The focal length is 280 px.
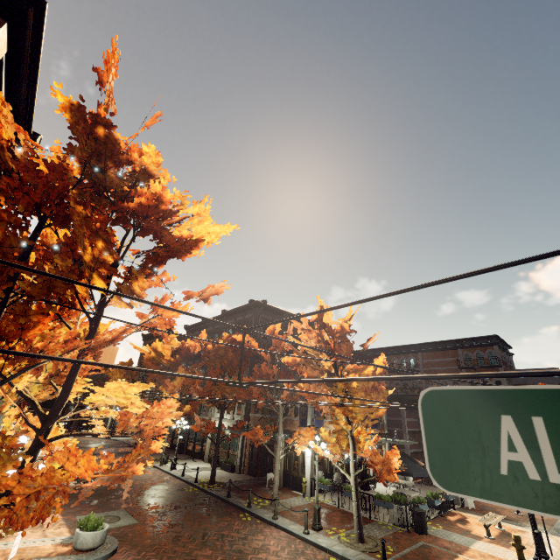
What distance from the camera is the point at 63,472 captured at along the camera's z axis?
435 cm

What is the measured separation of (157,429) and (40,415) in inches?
84.3

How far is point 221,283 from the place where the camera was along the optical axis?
7711 millimetres

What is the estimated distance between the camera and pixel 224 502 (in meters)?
15.7

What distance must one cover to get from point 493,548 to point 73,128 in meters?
20.5

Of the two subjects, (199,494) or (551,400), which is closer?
(551,400)

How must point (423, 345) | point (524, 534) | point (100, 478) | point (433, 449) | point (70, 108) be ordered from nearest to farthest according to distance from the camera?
point (433, 449) < point (100, 478) < point (70, 108) < point (524, 534) < point (423, 345)

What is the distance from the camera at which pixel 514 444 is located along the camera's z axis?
1229 millimetres

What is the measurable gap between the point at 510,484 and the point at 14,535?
55.0ft

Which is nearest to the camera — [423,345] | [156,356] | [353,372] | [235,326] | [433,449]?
[433,449]

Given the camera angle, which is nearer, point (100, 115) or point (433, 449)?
point (433, 449)

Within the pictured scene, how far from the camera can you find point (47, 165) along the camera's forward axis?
4.94m

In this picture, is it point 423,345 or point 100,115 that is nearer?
point 100,115

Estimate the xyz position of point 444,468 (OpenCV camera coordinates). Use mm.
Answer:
(813, 930, 1381)

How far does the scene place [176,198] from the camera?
8086 mm

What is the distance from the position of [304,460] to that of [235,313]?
1555 cm

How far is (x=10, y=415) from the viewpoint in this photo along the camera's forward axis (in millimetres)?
4781

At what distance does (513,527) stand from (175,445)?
98.7 feet

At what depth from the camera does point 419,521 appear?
1287cm

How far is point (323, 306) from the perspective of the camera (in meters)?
14.0

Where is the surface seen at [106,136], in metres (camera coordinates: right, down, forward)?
(-3.47, -2.88, 5.59)

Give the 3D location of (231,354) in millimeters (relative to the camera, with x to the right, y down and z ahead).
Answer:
(-3480, 5360, 20062)

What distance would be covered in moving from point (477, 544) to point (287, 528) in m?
8.24
